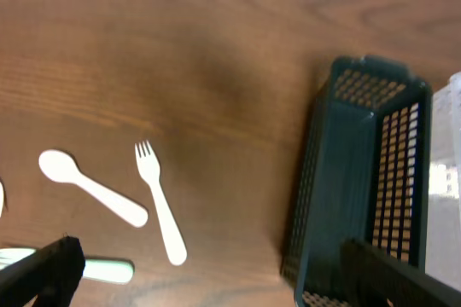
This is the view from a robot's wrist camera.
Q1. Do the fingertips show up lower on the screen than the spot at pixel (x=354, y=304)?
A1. no

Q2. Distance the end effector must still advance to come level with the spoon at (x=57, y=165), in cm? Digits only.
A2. 23.8

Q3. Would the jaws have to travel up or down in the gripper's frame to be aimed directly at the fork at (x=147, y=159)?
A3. down

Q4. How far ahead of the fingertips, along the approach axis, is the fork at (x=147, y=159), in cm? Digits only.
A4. 25.2

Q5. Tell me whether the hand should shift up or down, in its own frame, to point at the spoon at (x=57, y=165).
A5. down

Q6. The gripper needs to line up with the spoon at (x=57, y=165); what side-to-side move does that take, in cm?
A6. 19.3 left

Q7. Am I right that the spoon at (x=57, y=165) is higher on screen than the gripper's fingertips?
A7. yes

